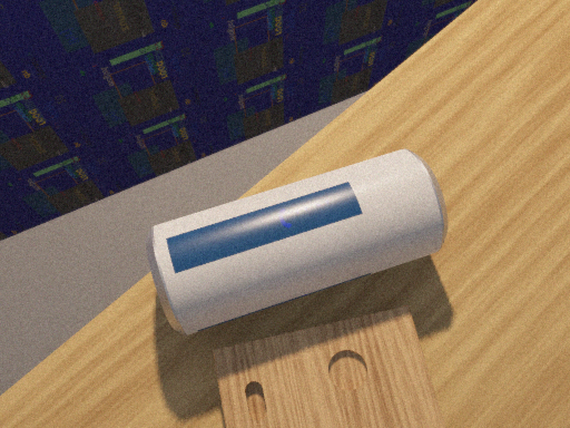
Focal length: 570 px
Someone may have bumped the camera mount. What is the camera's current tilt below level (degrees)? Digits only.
69
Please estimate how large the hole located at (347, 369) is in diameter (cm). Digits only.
2
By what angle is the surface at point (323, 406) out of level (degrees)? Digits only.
0
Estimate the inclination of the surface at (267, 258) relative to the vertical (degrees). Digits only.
64
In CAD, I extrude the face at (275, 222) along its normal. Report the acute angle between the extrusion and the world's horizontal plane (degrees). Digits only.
85
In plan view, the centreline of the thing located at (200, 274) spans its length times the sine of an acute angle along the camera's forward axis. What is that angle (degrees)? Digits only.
19
